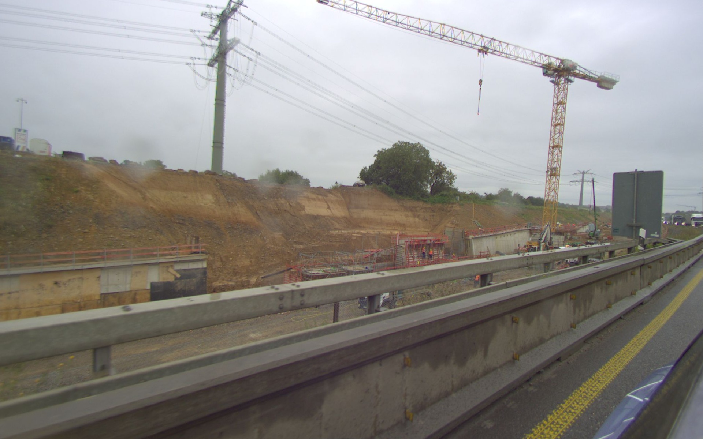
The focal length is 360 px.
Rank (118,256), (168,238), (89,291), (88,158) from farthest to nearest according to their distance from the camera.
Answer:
1. (88,158)
2. (168,238)
3. (118,256)
4. (89,291)

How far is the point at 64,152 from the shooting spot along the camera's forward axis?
45160mm

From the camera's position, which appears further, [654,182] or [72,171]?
[72,171]

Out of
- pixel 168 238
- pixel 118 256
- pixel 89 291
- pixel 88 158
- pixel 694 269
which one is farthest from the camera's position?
pixel 88 158

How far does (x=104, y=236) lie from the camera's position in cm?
3434

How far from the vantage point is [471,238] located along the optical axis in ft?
226

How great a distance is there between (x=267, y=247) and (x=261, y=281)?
10220mm

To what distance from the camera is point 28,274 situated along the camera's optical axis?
27.7m

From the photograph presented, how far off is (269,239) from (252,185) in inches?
694

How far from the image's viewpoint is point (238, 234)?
177 feet

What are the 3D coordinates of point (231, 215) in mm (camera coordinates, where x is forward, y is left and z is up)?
(56580, 17946, -8)

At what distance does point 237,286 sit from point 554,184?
57.9m

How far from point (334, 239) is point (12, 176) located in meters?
43.2

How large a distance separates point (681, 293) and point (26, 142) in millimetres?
59543

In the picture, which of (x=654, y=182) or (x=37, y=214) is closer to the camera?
(x=654, y=182)

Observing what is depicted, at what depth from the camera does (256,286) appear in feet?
145

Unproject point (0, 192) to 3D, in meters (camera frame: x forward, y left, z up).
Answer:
(33.87, 32.31, 2.01)

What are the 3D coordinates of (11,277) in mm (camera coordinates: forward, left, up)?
(27160, 25018, -4494)

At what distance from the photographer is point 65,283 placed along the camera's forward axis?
95.1ft

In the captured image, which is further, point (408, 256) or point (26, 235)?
point (408, 256)

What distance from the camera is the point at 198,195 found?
56877mm

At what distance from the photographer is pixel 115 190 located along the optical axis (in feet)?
132

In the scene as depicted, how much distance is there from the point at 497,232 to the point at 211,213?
2161 inches
